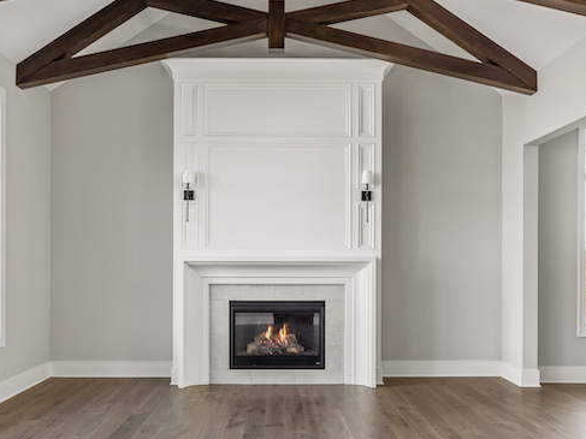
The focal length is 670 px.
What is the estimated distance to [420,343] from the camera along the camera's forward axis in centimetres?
713

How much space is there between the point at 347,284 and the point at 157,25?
3393 millimetres

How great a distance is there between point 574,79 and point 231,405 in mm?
3925

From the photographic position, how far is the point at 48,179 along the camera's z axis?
7.06 metres

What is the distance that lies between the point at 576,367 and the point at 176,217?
14.5ft

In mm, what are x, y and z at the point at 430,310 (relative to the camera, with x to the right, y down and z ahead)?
(1458, 984, 7144)

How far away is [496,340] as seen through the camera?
7.19m

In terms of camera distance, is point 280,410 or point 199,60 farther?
point 199,60

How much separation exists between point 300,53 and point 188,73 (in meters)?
1.23

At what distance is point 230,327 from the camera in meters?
6.65

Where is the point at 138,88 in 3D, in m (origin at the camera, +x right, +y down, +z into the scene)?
(-1.64, -1.37, 7.19)

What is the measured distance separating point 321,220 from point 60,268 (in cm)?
284

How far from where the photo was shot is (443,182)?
23.9 feet

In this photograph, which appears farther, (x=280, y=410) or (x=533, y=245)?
(x=533, y=245)

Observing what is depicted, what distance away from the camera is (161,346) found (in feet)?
23.0

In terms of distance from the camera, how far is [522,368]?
668 centimetres

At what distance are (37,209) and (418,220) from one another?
12.9 feet

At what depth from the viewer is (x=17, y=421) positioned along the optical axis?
4.92 meters

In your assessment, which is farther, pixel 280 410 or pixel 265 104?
pixel 265 104

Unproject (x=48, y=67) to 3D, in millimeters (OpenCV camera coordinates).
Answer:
(-2250, -1382, 6229)

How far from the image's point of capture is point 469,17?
20.6 feet
